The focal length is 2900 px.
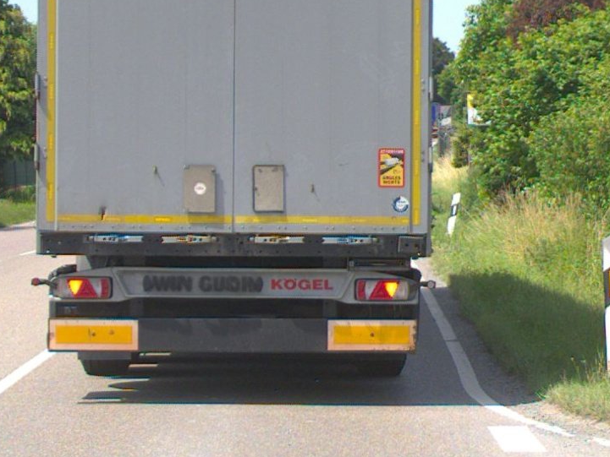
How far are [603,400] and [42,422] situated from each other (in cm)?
343

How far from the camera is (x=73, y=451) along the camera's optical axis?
51.7 ft

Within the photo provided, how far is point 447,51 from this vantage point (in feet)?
59.4

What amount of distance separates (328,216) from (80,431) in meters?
2.28

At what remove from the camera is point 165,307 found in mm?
18650

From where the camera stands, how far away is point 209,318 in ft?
63.3

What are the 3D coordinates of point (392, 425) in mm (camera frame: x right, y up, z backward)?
(538, -1195, -17686)

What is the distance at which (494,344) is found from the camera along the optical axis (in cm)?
2472

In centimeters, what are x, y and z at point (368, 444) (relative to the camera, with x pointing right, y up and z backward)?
(36, -120, -1622)

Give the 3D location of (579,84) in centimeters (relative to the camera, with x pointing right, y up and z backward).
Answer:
(527, 274, -5573)

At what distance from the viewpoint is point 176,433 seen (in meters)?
17.0

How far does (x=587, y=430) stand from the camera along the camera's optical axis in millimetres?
17096

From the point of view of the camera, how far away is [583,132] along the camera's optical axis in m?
48.6

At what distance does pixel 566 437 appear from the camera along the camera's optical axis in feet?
54.9

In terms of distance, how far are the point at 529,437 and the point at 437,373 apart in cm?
495

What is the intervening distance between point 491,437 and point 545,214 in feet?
115
